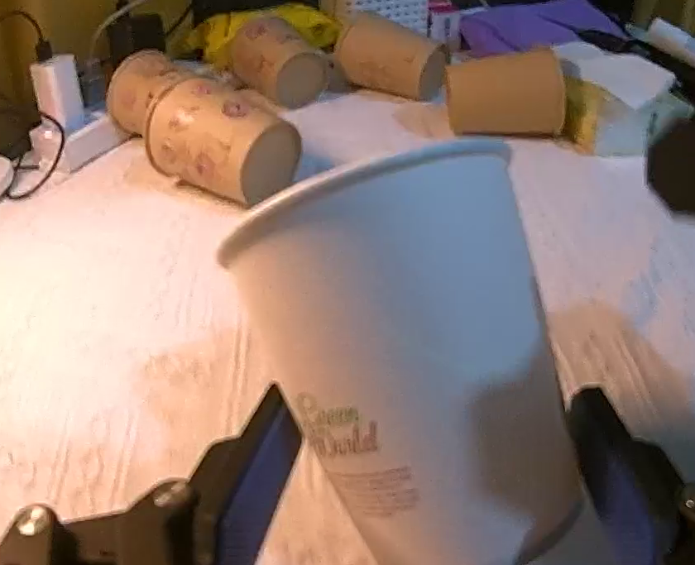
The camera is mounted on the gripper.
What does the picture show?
A gripper holds a white paper cup over a pale tabletop, with several brown paper cups lying behind it among cables and other clutter.
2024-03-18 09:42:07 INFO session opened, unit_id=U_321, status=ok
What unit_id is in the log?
The unit_id in the log is U_321.
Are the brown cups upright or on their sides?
On their sides
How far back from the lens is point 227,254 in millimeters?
about 101 mm
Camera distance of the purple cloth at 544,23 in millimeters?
about 505 mm
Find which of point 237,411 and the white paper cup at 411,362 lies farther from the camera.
point 237,411
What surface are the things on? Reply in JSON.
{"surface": "whitish tabletop"}
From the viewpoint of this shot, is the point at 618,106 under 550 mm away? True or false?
true
